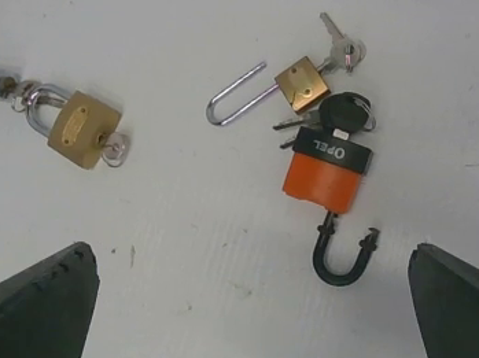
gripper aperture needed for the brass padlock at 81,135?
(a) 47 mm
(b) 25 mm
(a)
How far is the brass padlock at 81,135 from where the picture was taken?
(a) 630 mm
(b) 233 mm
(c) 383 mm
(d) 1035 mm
(c)
